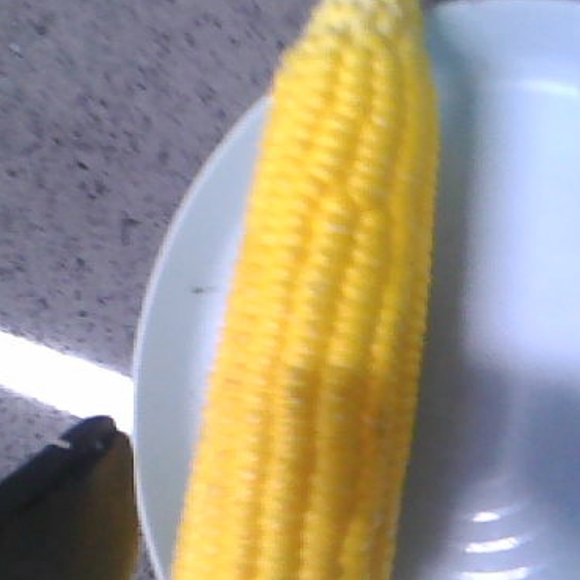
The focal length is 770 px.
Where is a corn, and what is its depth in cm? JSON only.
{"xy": [301, 461], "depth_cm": 16.4}
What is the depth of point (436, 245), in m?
0.205
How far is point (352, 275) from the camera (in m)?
0.166
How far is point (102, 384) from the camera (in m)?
0.252
